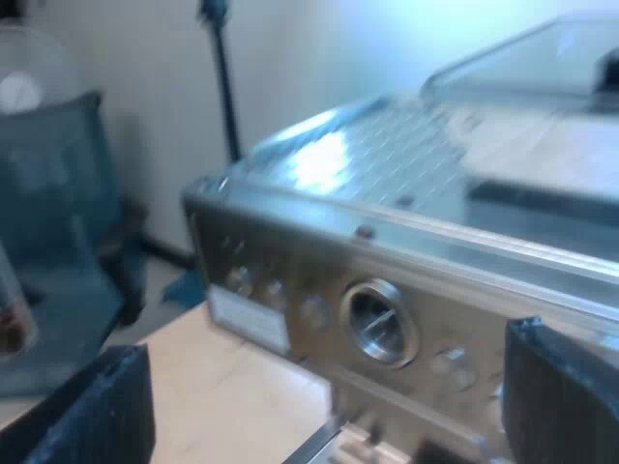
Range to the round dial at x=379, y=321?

Somewhere near 0.28 meters.

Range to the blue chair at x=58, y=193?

Somewhere near 1.47 meters.

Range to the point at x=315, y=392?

Somewhere near 0.67 meters.

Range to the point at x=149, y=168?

Somewhere near 2.18 meters.

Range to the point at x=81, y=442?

Somewhere near 0.08 meters.

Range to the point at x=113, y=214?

Somewhere near 1.48 meters.

